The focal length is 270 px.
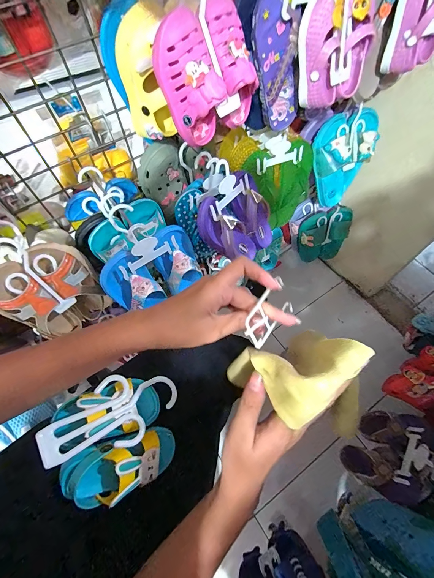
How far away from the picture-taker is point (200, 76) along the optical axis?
324 millimetres

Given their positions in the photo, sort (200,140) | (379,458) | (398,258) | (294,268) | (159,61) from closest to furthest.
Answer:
1. (159,61)
2. (200,140)
3. (379,458)
4. (398,258)
5. (294,268)

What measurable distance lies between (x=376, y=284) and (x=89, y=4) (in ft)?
3.48

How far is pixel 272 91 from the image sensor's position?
17.15 inches

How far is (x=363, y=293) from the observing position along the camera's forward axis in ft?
3.49

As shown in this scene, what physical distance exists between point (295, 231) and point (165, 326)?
2.607ft

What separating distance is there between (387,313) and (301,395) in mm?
1098

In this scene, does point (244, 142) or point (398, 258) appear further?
point (398, 258)

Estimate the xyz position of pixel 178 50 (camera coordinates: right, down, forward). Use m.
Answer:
(-0.045, -0.274, 0.309)

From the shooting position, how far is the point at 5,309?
0.46 meters

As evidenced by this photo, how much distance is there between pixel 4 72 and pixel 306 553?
89.0cm

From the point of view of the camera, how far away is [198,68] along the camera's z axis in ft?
1.05

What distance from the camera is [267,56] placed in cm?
40.8

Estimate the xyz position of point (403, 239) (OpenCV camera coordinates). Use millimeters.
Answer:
(570, -152, 823)

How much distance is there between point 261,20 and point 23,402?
0.56 metres

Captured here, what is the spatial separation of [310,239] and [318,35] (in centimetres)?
56.8

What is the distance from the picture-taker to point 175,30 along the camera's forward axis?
299mm

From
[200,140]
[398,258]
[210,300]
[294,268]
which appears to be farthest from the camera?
[294,268]

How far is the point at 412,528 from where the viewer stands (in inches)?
14.28

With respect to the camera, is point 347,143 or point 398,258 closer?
point 347,143

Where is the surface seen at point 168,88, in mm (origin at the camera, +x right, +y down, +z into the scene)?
(-62, -254, 340)

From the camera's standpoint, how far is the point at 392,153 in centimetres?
72.6

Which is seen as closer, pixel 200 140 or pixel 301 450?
pixel 200 140
